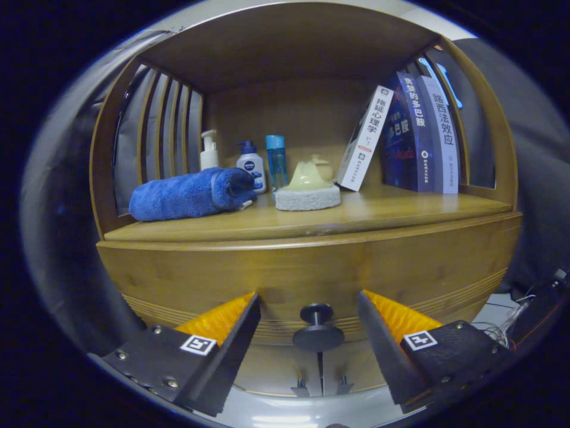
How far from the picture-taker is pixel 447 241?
0.389 ft

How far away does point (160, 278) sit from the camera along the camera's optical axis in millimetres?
156

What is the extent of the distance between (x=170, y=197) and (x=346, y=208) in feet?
0.67

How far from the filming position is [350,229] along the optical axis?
0.14m

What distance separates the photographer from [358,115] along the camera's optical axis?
417 millimetres

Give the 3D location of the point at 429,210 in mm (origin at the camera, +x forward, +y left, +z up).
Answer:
(142, -130, 6)

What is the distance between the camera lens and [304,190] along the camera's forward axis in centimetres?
19.8

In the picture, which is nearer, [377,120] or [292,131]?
[377,120]

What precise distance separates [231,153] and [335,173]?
27.1 cm

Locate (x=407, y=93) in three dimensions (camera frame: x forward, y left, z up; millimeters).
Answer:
(216, -194, 240)

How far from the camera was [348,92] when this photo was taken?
1.321 ft

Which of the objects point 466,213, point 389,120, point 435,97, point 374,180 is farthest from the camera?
point 374,180

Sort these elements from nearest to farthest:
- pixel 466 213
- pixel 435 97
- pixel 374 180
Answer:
pixel 466 213 < pixel 435 97 < pixel 374 180

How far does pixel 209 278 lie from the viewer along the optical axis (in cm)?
14.7

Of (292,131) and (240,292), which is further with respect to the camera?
(292,131)

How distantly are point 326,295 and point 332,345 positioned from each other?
47 mm

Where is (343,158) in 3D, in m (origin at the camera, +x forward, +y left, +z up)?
(0.429, -0.135, 0.153)

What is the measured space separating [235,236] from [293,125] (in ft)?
1.33

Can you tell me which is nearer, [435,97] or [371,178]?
[435,97]

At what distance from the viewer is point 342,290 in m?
0.14

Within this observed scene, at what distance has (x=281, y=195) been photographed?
0.670ft

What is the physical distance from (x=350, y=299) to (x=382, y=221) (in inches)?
3.01

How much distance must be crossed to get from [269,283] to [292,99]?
0.49 m
